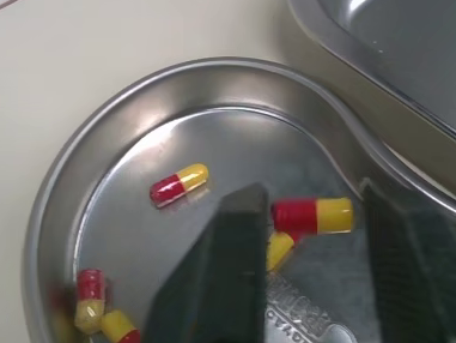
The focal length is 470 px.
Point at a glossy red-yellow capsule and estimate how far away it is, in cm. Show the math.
Pixel: (166, 191)
Edge pixels: (151, 198), (207, 170)
Size in pixels = sqrt((207 - 151)^2 + (198 - 170)^2) = 63 px
True size: about 2.0 cm
Depth = focal length * true size / size in pixels = 470 * 2.0 / 63 = 14.9 cm
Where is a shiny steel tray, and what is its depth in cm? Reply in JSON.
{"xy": [251, 119], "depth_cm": 17.1}
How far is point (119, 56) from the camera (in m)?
0.189
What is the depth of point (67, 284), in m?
0.136
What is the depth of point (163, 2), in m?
0.206
